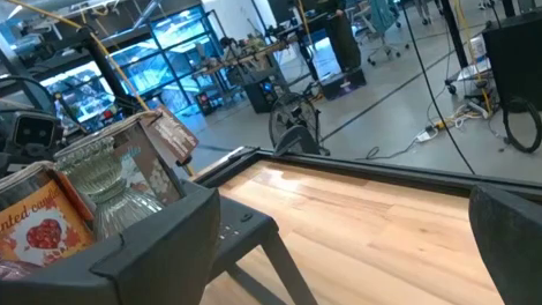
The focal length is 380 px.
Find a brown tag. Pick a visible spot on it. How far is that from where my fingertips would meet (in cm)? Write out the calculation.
Where the fingertips would meet: pixel (348, 199), depth ≈ 10.9 cm
Brown tag: pixel (171, 129), depth ≈ 33.6 cm
Ahead = object depth - fingertip depth = 33.6 - 10.9 = 22.7 cm
Right of the fingertips ≈ -13.8 cm
Down from the fingertips ≈ -2.4 cm
Total distance = sqrt(ahead^2 + right^2 + down^2) = sqrt(22.7^2 + (-13.8)^2 + (-2.4)^2) = 26.7 cm
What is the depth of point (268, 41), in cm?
498.7
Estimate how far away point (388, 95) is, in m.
3.762
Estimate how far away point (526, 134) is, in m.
2.120
